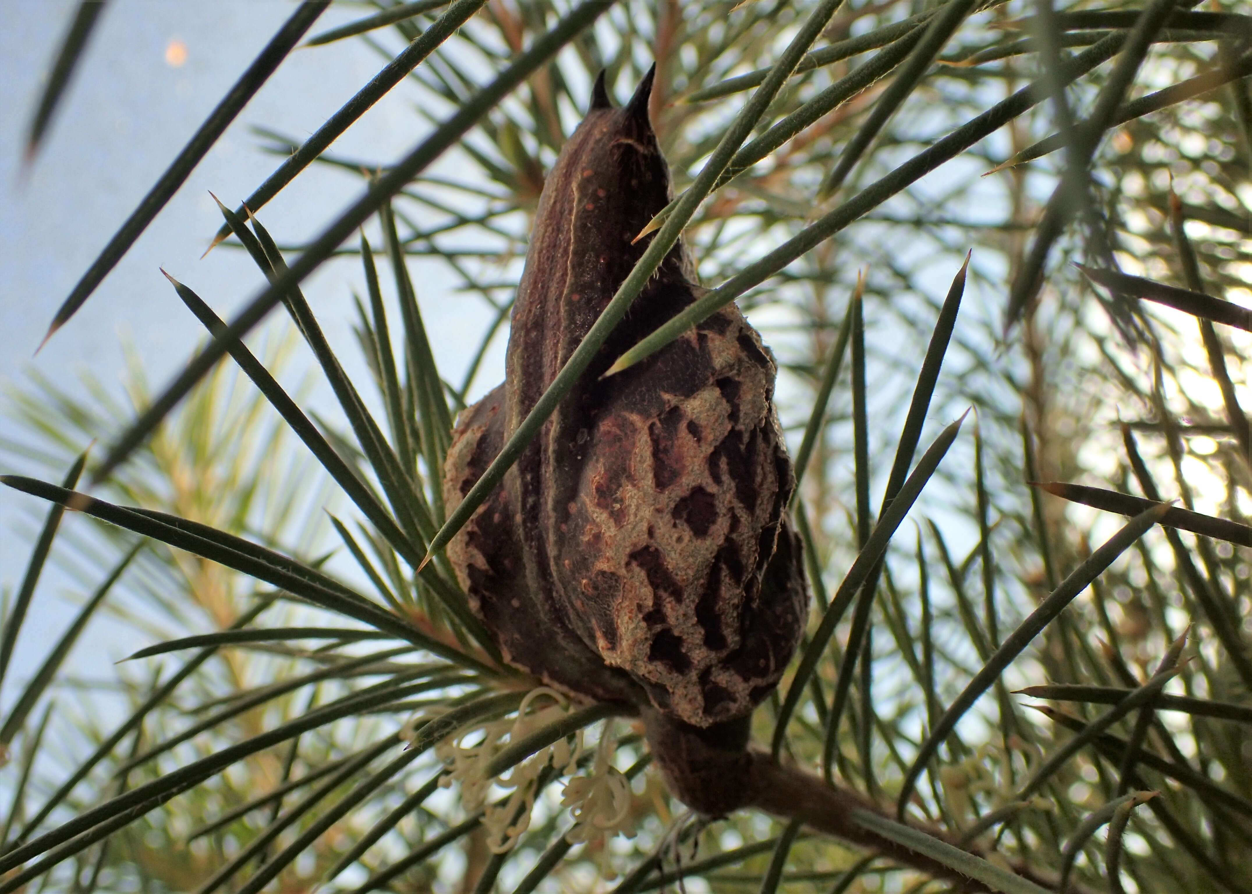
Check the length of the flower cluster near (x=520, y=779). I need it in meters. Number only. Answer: 0.012
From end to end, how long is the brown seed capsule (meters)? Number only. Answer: 0.031
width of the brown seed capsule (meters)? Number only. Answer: 0.014
